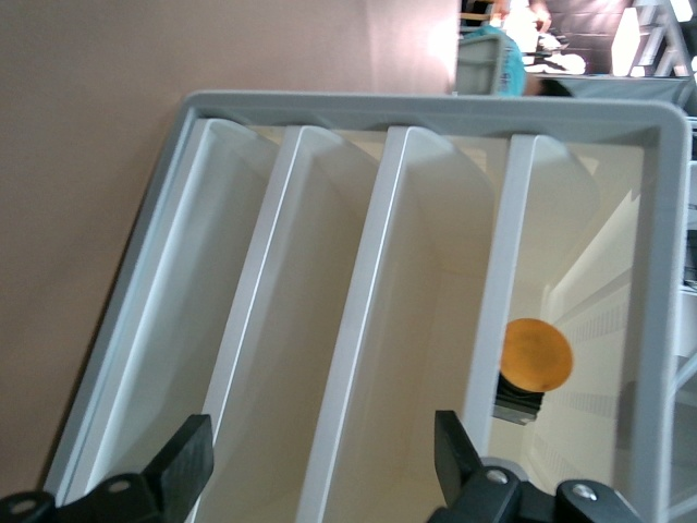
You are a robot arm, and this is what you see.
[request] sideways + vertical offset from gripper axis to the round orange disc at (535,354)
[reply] 104 mm to the right, then 13 mm up
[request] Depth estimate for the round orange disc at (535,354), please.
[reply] 214 mm
